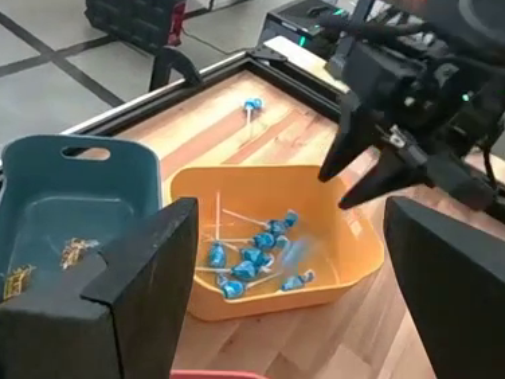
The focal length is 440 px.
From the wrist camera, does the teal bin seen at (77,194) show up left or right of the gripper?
left

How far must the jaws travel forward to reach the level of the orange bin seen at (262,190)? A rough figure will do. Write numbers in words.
thirty-five centimetres

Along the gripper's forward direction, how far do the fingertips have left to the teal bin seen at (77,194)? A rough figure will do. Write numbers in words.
thirty-three centimetres

